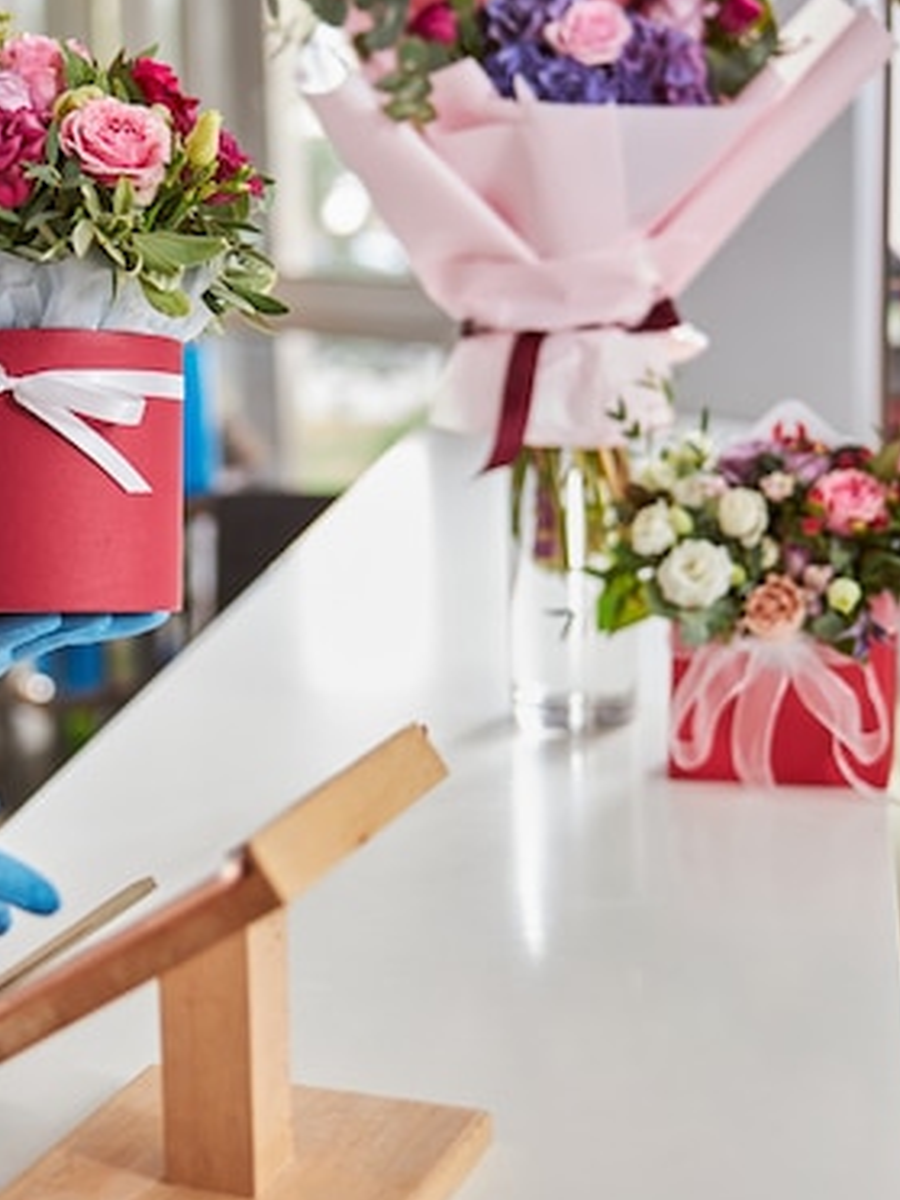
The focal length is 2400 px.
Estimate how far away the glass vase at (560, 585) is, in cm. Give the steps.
Endpoints: (574, 449), (574, 735)
Real size ≈ 25.8 cm
Size in the image = 735 - 449 = 286 px
Distance = focal length * real size / size in the image = 2400 * 25.8 / 286 = 216.5 cm
